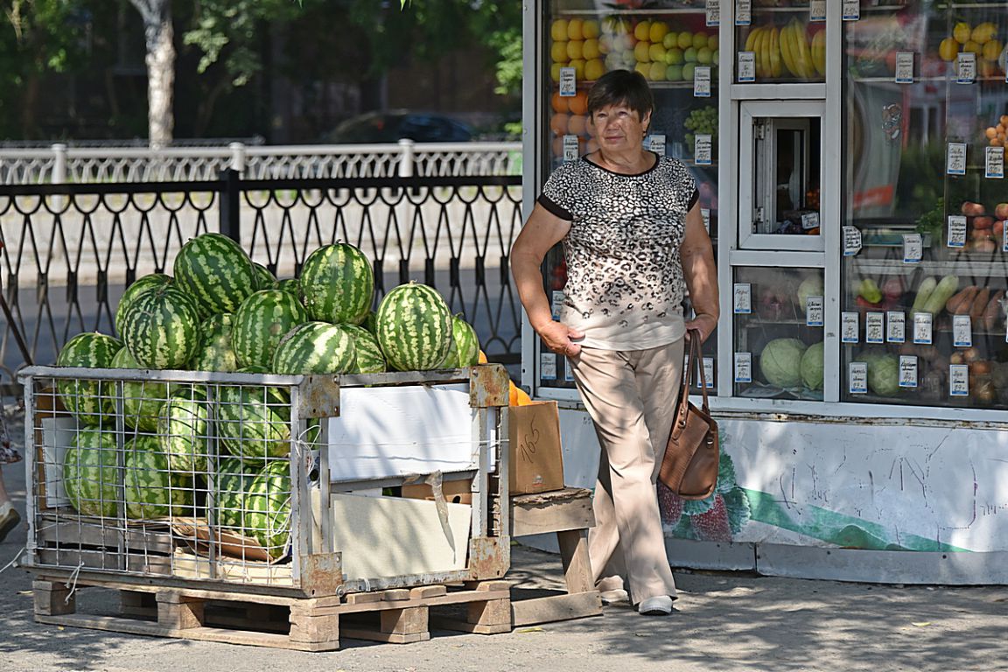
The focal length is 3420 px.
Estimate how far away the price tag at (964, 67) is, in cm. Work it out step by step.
Opposite edges: (966, 52), (966, 83)
True size ≈ 11.4 cm
Size in the image = 83 - 52 = 31 px
Distance = focal length · true size / size in the image = 3420 · 11.4 / 31 = 1257.7 cm
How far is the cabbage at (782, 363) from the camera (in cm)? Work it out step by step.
Opposite edges: (782, 337), (782, 389)
True size ≈ 19.8 cm
Size in the image = 389 - 337 = 52 px
Distance = focal length · true size / size in the image = 3420 · 19.8 / 52 = 1302.2 cm
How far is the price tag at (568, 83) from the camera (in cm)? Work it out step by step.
Opposite edges: (568, 66), (568, 97)
True size ≈ 12.2 cm
Size in the image = 97 - 66 = 31 px
Distance = focal length · true size / size in the image = 3420 · 12.2 / 31 = 1345.9 cm
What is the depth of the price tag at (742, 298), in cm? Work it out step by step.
Opposite edges: (742, 282), (742, 314)
True size ≈ 12.3 cm
Size in the image = 314 - 282 = 32 px
Distance = focal length · true size / size in the image = 3420 · 12.3 / 32 = 1314.6 cm
